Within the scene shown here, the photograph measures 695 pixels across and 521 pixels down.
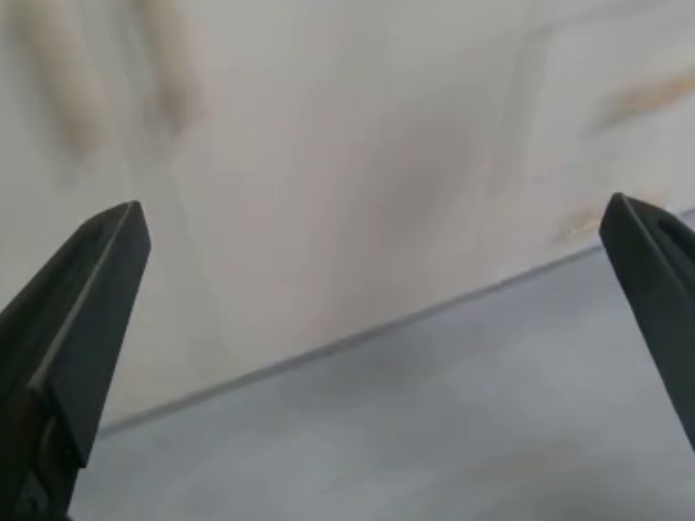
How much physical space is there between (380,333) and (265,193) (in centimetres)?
47.0

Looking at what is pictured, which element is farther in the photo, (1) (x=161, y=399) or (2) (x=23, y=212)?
(1) (x=161, y=399)

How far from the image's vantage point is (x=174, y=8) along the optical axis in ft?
1.443

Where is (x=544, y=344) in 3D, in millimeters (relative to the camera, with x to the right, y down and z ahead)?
(322, 137, 1015)

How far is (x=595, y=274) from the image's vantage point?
3.634 feet

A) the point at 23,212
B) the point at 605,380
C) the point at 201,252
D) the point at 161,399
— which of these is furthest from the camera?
the point at 605,380

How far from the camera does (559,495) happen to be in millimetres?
858

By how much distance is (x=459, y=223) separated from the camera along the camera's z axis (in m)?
0.824

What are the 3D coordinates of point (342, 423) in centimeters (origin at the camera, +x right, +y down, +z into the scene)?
(-0.8, 24.6, 93.1)

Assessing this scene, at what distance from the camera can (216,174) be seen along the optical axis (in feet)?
1.888

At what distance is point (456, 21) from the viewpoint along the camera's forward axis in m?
0.569

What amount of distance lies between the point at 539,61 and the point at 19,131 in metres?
0.514

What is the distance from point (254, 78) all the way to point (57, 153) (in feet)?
0.563

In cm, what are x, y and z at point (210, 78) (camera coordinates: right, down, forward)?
(-11.3, -15.0, 49.7)

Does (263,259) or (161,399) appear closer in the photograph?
(263,259)

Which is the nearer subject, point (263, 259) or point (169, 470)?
point (263, 259)

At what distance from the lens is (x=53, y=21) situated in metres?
0.409

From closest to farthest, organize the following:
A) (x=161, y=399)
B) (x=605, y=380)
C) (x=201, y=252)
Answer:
(x=201, y=252) → (x=161, y=399) → (x=605, y=380)

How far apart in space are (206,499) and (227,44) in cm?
64.0

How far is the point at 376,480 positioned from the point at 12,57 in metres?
0.700

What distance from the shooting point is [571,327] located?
1036mm

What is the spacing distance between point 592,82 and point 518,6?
7.40 inches

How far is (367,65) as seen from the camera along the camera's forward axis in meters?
0.560
